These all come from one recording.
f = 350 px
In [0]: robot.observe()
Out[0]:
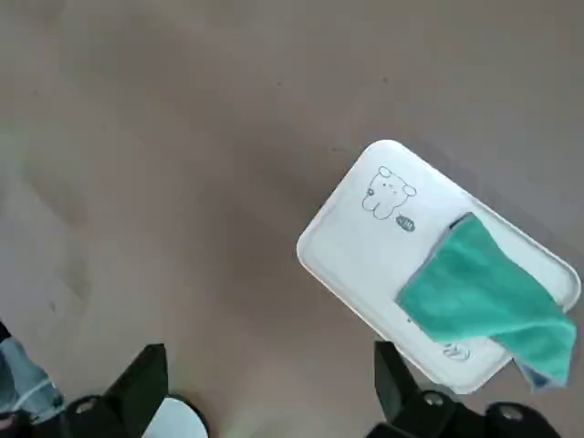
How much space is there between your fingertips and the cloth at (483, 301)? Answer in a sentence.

Distance is 34.7cm.

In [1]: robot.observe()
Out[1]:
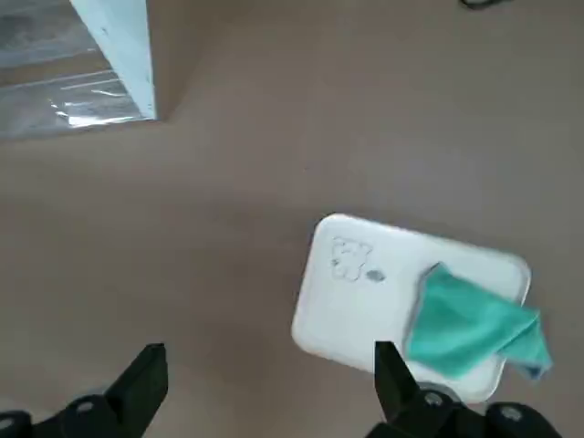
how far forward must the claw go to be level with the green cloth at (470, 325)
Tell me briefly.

Still 30.4cm.

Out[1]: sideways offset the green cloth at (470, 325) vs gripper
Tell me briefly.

Close to 24.5cm to the right.

